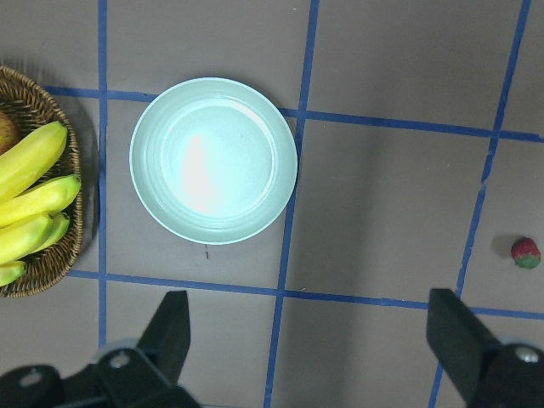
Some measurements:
<question>Would shoving the strawberry at (525, 254) rightward bring it closer to the middle of the picture?</question>
<answer>no</answer>
<question>Moving sideways at a steady speed, the strawberry at (525, 254) would exit the picture quickest by heading which way, left or right?</question>
<answer>right</answer>
